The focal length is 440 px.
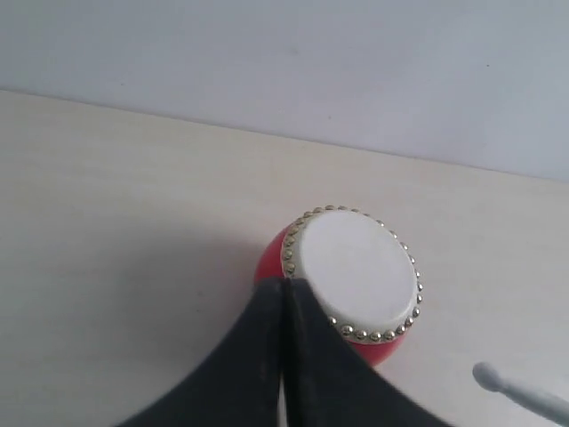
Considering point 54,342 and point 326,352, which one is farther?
point 54,342

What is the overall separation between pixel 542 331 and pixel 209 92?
489 mm

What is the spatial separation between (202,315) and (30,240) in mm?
168

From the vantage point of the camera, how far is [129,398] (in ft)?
1.13

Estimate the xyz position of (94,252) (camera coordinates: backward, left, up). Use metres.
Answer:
(-0.409, 0.175, -0.055)

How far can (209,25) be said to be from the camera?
0.46m

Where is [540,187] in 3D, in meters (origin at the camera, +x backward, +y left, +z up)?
(-0.725, -0.423, 0.010)

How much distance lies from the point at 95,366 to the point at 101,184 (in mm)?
185

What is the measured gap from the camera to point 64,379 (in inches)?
13.29

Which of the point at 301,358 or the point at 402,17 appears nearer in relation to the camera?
the point at 301,358

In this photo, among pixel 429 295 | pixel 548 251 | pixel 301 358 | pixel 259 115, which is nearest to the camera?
pixel 301 358

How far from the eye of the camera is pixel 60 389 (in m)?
0.33

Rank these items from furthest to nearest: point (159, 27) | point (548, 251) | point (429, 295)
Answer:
point (548, 251)
point (429, 295)
point (159, 27)

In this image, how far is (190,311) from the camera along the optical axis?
0.40 m

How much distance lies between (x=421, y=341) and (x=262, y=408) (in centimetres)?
44.6

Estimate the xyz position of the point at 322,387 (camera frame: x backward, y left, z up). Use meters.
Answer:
(-0.069, -0.006, -0.030)

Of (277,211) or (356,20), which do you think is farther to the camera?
(277,211)

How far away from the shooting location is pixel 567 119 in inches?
25.15

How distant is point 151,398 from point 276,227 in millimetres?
215

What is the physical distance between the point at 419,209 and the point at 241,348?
1.805ft

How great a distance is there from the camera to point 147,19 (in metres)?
0.44

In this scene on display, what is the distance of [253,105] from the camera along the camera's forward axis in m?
0.55

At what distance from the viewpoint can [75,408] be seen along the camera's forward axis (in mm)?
328
